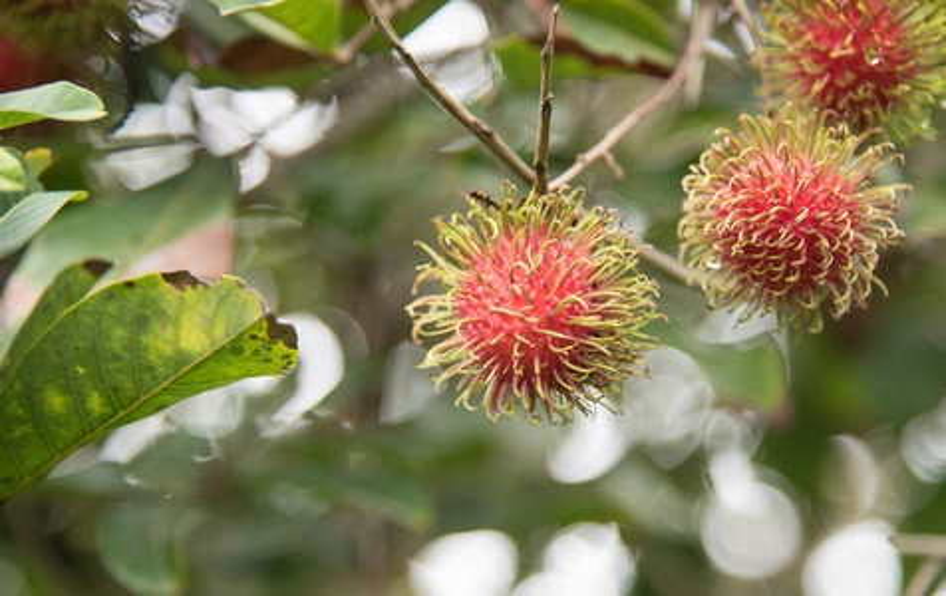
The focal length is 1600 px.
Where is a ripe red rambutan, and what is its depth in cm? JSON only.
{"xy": [535, 304], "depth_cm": 36.3}
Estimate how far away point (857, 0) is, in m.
0.382
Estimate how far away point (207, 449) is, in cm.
53.7
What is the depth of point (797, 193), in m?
0.366
